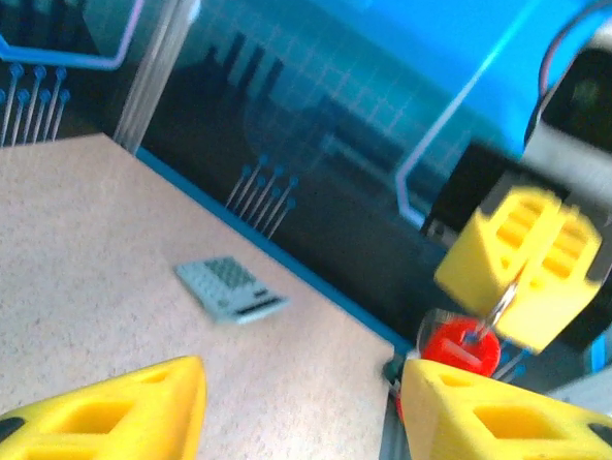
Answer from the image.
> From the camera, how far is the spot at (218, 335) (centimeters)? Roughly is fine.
The camera is 54 centimeters from the spot at (218, 335).
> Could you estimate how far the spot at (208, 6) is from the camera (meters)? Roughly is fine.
The camera is 0.72 meters from the spot at (208, 6).
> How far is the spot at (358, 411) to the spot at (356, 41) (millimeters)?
I'd say 577 millimeters.
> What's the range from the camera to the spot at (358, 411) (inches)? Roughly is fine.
Around 22 inches.
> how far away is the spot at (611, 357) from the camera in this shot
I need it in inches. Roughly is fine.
About 27 inches.
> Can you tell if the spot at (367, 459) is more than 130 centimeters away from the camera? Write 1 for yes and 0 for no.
0
